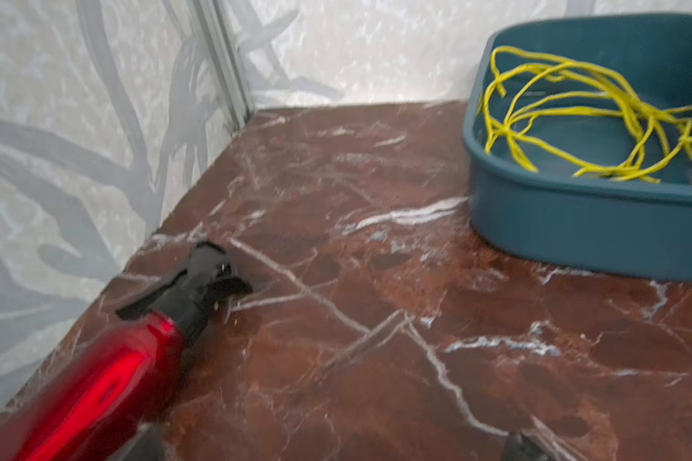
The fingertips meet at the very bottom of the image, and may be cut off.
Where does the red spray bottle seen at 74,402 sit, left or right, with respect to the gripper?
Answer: Left
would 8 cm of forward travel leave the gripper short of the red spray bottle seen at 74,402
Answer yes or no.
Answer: No
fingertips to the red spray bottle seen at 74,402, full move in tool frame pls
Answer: Left 11.2 cm, then down 3.8 cm, then forward 5.2 cm
